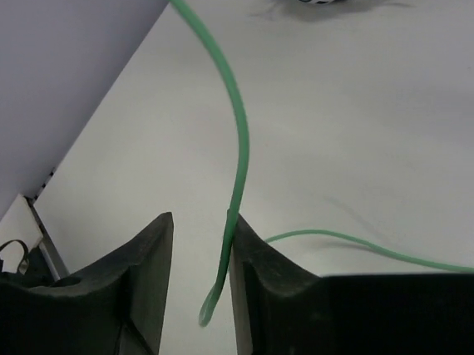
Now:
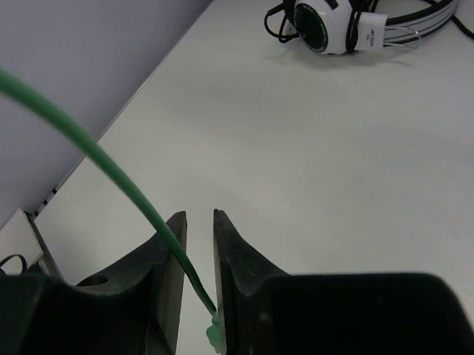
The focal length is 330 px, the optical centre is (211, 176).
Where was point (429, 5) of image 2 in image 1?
out of view
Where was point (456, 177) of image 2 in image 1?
[460, 128]
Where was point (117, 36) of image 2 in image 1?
[99, 7]
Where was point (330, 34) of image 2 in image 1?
out of view
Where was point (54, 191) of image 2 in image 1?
[51, 174]
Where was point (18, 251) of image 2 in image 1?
[18, 236]
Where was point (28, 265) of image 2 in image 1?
[29, 249]
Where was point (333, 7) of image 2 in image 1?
out of view
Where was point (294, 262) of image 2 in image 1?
[285, 231]
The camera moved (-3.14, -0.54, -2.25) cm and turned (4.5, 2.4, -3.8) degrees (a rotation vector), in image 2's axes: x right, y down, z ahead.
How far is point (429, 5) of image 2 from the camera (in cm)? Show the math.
In image 1: out of view, so can't triangulate
Estimated depth: about 40.0 cm
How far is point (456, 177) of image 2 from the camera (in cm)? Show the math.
In image 1: (460, 128)
Lens distortion: too large to triangulate
Estimated depth: about 28.9 cm
